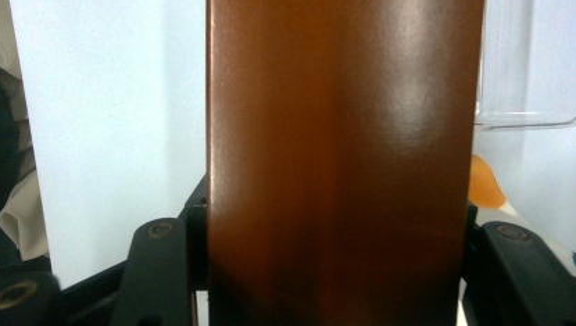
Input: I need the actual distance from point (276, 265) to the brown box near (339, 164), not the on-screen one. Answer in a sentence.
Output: From point (276, 265) to the brown box near (339, 164) it is 0.029 m.
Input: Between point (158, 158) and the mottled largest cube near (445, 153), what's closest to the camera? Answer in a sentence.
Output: I'd need a view that shows the mottled largest cube, and this one doesn't.
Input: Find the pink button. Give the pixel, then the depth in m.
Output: This image doesn't seem to have a pink button in it.
